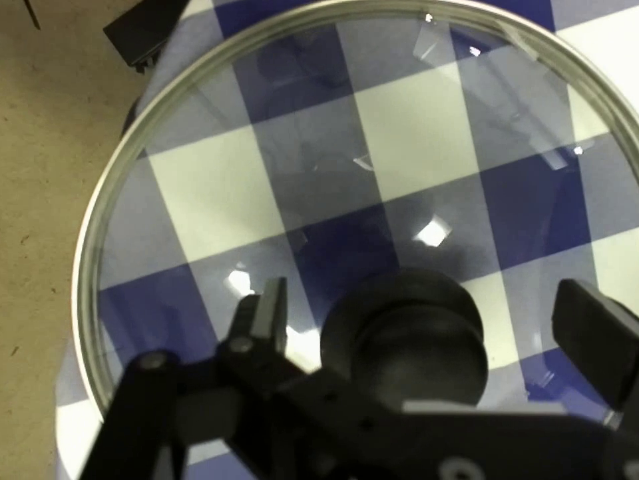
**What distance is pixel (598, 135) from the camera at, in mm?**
About 193mm.

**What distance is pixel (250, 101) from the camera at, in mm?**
About 183mm.

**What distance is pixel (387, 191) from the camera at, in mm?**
About 194mm.

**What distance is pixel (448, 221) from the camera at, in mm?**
About 199mm.

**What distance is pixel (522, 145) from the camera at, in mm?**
About 193mm.

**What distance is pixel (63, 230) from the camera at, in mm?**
About 936mm.

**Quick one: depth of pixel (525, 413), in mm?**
It's about 97mm away.

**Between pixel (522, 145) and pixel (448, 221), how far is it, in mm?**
42mm

